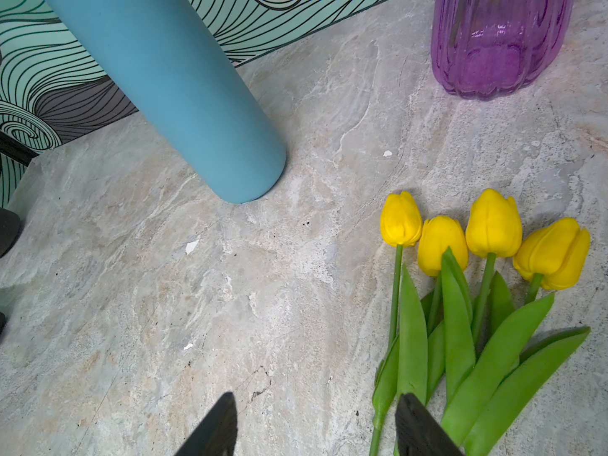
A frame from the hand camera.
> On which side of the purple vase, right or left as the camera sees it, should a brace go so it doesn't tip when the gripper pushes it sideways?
right
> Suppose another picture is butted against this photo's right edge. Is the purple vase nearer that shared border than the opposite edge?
yes
